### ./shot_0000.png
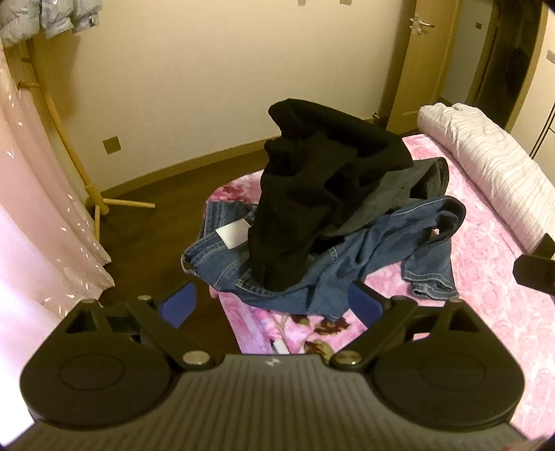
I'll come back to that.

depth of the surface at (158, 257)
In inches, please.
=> 50.7 in.
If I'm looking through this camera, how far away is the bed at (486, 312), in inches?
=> 19.9 in.
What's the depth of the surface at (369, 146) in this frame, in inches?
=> 14.2 in.
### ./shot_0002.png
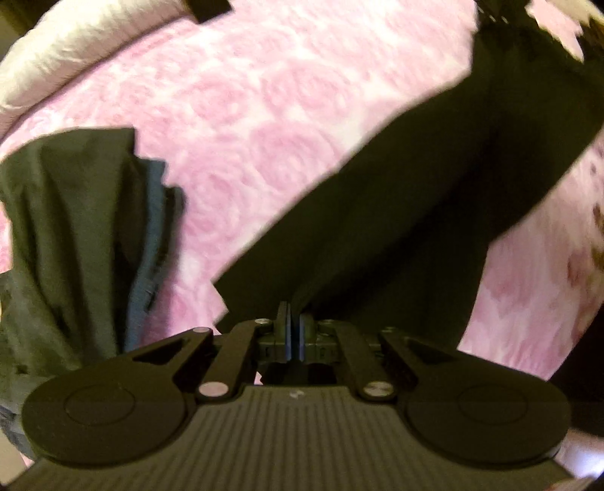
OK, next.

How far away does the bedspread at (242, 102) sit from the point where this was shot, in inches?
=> 12.7 in.
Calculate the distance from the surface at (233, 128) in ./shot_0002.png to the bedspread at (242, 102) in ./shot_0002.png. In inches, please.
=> 1.7 in.
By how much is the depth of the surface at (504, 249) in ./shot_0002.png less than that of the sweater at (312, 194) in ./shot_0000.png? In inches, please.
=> 4.9 in.
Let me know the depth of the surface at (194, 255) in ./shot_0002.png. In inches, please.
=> 11.0 in.
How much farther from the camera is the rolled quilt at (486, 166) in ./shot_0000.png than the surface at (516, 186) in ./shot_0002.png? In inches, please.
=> 17.4 in.
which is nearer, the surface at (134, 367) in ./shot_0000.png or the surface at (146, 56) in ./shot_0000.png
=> The surface at (134, 367) in ./shot_0000.png.
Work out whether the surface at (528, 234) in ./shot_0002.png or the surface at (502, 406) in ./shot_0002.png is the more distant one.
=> The surface at (528, 234) in ./shot_0002.png.
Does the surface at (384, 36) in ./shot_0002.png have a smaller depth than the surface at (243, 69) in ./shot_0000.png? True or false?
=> True.
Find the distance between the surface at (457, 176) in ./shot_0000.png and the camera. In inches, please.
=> 30.7 in.
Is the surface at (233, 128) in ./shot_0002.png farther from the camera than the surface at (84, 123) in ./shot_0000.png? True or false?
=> False.
